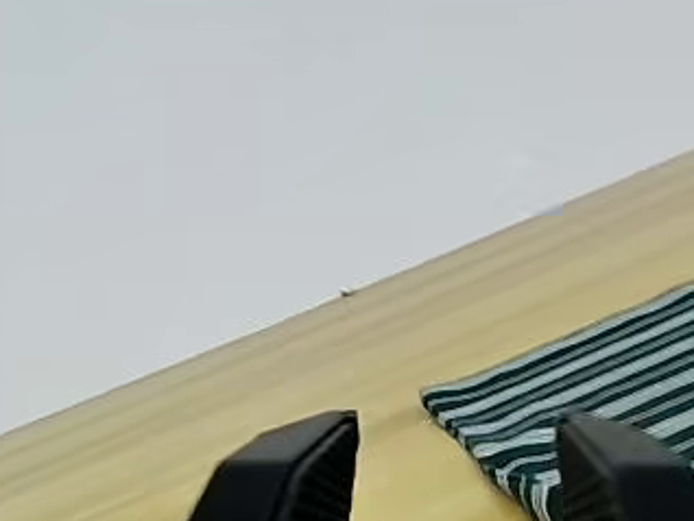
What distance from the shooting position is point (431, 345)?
1.606ft

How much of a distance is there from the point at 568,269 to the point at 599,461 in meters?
0.487

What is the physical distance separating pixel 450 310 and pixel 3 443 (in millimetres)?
503

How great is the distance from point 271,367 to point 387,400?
0.177m

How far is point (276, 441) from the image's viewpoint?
81 mm

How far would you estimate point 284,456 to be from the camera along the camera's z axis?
0.247 ft

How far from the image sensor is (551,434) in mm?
286

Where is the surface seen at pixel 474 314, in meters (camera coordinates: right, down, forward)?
(0.101, 0.043, 0.516)

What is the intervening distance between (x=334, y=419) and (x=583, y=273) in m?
0.460

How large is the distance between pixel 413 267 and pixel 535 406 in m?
0.486

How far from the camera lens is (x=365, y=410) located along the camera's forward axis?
0.421 metres

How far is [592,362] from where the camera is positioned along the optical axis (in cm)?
35.4

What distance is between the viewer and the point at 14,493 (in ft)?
1.755

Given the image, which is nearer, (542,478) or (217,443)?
(542,478)

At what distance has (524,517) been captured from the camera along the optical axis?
0.245 metres

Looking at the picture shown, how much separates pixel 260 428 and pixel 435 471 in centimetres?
18.8

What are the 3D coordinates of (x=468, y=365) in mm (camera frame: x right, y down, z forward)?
(80, 69, 428)

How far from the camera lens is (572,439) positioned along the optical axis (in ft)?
0.264

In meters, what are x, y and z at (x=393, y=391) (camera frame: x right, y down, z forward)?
(0.031, 0.088, 0.435)
